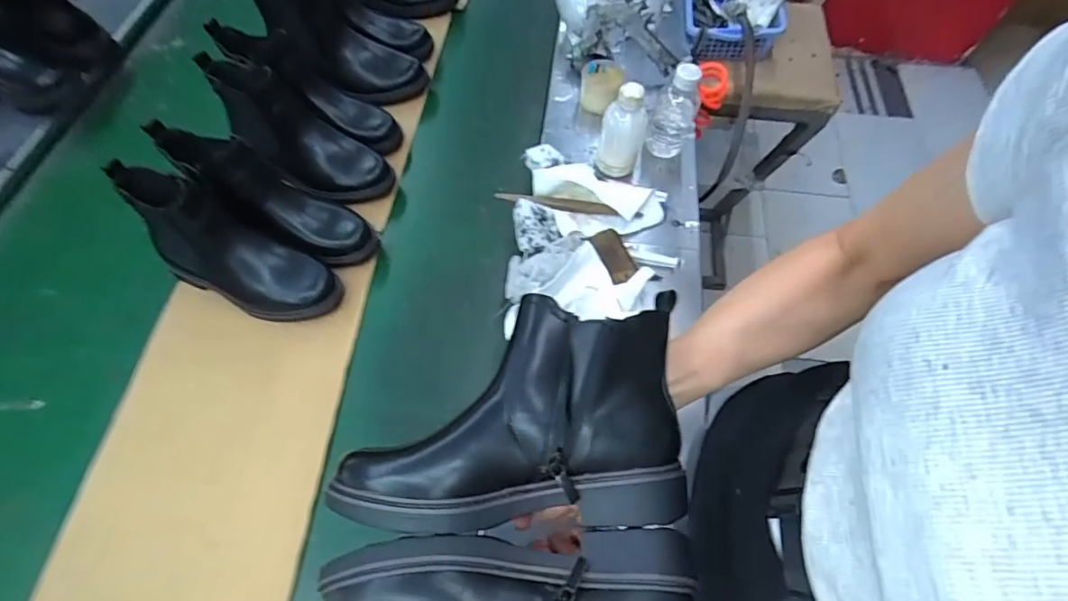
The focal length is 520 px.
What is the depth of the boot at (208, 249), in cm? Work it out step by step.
Opposite edges: (102, 167), (330, 312)
Real size ≈ 32.3 cm
Size in pixels = sqrt((330 - 102)^2 + (312 - 167)^2) = 270 px
Distance = focal length * real size / size in pixels = 520 * 32.3 / 270 = 62.2 cm
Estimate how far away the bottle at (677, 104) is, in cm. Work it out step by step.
Opposite edges: (685, 62), (666, 158)
Real size ≈ 13.7 cm
Size in pixels = sqrt((685 - 666)^2 + (158 - 62)^2) = 98 px
Distance = focal length * real size / size in pixels = 520 * 13.7 / 98 = 72.7 cm
